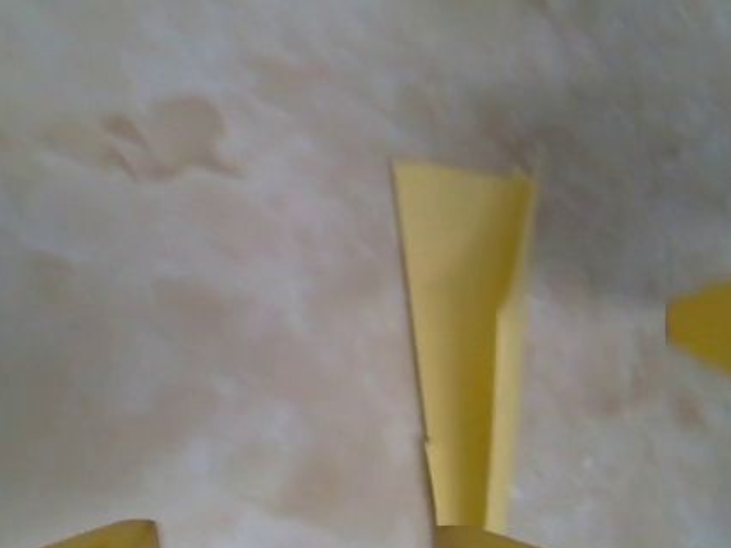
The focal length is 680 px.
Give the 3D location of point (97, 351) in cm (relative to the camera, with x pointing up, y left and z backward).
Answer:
(-2.1, 7.1, -17.4)

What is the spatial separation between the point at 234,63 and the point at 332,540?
0.511 feet

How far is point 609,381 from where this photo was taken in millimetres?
311

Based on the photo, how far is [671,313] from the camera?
0.21 metres

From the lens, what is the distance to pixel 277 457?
20.0 cm

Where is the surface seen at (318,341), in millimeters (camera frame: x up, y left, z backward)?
(-22, 15, -219)

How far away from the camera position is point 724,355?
186 millimetres

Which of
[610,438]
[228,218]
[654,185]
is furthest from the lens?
[654,185]

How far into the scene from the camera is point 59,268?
173mm

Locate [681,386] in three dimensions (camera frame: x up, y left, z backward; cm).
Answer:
(-5.6, -15.4, -34.8)

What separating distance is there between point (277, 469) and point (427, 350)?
75 millimetres

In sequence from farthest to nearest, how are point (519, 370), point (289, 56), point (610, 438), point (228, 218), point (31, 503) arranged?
1. point (610, 438)
2. point (519, 370)
3. point (289, 56)
4. point (228, 218)
5. point (31, 503)

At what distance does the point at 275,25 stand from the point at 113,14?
0.193 ft

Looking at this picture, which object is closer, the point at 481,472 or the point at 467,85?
the point at 481,472

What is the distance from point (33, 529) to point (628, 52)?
0.37 m

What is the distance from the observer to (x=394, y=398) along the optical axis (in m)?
0.23

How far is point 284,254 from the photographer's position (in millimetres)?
218

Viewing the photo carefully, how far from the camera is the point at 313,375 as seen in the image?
21.5cm

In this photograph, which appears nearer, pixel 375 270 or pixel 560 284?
pixel 375 270

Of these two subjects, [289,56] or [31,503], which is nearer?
[31,503]

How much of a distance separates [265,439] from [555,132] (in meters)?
0.21

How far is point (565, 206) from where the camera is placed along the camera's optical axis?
0.32 metres

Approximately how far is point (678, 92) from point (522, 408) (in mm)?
242
